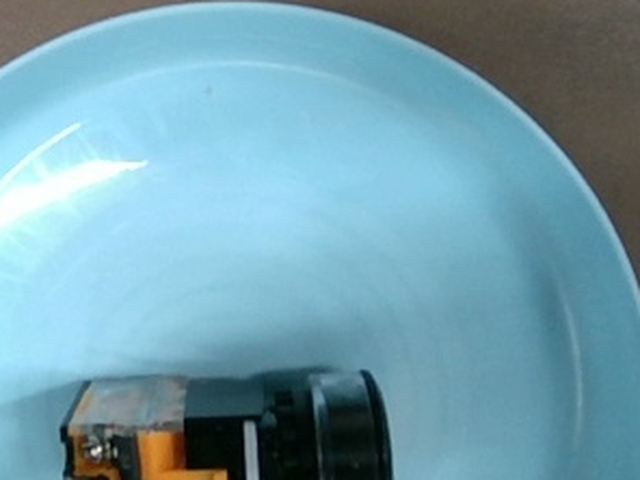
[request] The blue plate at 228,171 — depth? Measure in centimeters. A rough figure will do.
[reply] approximately 19 centimeters
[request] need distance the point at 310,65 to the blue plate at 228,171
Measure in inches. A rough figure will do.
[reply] approximately 1 inch
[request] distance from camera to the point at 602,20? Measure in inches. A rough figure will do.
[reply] approximately 8 inches
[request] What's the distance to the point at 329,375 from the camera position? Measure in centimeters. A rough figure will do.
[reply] approximately 18 centimeters
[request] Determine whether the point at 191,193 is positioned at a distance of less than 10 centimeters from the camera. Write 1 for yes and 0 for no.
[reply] 0
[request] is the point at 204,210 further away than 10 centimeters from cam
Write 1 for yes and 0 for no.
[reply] 1
